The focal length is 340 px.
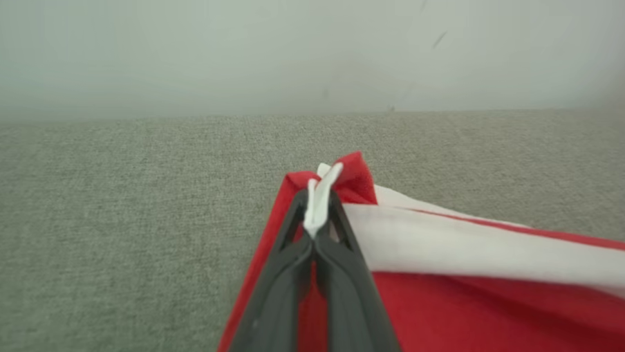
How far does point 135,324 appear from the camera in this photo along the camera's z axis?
0.301ft

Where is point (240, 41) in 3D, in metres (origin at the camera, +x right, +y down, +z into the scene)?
(-0.067, -0.123, 0.312)

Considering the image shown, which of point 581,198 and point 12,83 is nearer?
point 581,198

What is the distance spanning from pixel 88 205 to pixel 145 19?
0.22 m

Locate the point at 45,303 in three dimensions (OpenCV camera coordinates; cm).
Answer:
(-7.8, 3.7, 9.2)

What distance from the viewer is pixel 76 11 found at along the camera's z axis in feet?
0.86

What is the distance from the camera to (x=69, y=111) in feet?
1.00

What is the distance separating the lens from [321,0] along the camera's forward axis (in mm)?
308

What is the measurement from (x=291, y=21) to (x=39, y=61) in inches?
8.59

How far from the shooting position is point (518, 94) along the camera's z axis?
42.8cm

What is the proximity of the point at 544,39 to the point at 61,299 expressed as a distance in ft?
1.60

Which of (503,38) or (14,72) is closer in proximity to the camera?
(14,72)

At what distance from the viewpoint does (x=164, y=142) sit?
0.576 ft

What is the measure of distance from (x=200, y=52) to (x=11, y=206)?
0.23 meters

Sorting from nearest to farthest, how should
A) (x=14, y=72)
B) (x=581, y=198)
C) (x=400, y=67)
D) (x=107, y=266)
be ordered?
1. (x=107, y=266)
2. (x=581, y=198)
3. (x=14, y=72)
4. (x=400, y=67)

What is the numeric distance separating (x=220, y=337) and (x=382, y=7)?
1.063 feet

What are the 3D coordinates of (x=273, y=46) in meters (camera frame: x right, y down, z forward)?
(-0.037, -0.122, 0.322)

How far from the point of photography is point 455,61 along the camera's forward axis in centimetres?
38.1

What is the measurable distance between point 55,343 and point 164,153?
0.324 ft

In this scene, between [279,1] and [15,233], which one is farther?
[279,1]

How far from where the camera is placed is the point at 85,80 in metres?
0.29

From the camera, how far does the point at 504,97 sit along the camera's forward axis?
426 mm

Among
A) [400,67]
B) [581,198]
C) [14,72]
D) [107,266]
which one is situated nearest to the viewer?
[107,266]
